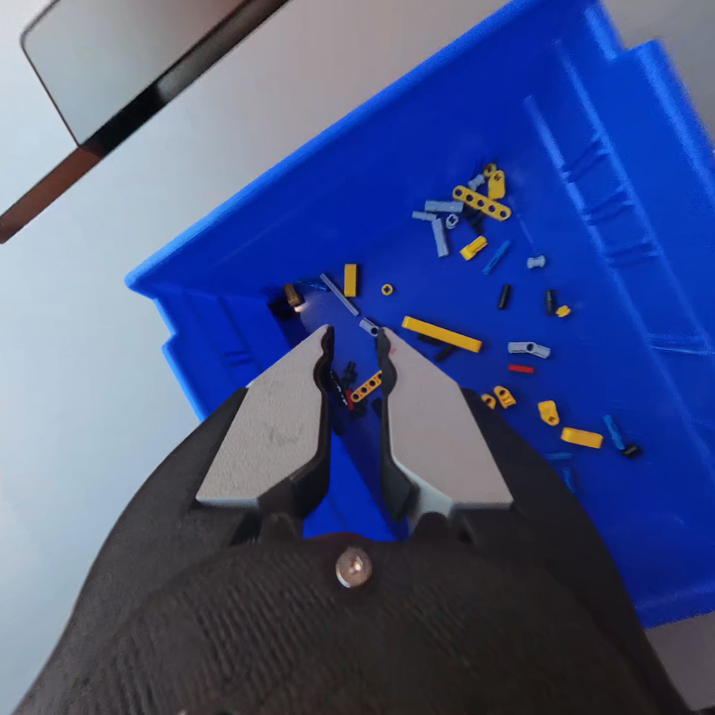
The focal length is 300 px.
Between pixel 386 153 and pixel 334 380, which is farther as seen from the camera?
pixel 334 380

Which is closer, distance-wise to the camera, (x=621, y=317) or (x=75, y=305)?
(x=621, y=317)

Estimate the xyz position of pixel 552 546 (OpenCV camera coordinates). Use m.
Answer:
(0.036, 0.035, 0.056)

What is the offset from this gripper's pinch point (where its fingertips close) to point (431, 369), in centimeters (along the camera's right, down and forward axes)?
(2.6, 1.9, -5.0)

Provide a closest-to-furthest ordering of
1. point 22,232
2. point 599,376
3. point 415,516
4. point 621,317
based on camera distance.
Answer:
point 415,516
point 621,317
point 599,376
point 22,232

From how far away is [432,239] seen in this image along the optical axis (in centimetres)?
20.6

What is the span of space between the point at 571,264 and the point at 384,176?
0.377ft

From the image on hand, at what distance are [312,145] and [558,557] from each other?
145mm

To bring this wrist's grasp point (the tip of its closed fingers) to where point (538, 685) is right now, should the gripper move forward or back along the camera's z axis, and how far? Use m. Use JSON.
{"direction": "back", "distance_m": 0.114}

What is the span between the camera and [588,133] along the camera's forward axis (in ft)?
0.412

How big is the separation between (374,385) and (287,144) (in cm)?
18.6

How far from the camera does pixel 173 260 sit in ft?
0.454

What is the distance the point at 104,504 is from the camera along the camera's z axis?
28.4 centimetres

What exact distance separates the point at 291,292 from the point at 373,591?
19.9 cm

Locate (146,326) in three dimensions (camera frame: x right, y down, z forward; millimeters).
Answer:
(-178, -26, 253)

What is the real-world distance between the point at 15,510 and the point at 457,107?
50.1cm

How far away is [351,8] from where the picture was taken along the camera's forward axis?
0.199m

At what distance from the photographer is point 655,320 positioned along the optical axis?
0.448 ft

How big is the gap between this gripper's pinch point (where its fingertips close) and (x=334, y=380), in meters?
0.082

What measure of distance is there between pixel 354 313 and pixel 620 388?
0.172 meters

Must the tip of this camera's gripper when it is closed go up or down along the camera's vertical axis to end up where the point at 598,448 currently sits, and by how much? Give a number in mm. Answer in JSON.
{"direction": "down", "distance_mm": 77}

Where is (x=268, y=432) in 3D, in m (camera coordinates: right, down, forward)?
(-0.024, 0.020, 0.079)

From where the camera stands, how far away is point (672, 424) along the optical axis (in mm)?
161

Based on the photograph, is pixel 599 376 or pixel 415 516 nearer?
pixel 415 516

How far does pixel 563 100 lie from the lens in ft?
0.423

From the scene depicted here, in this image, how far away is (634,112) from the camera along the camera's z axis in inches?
4.20

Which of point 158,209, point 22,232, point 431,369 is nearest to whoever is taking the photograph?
point 431,369
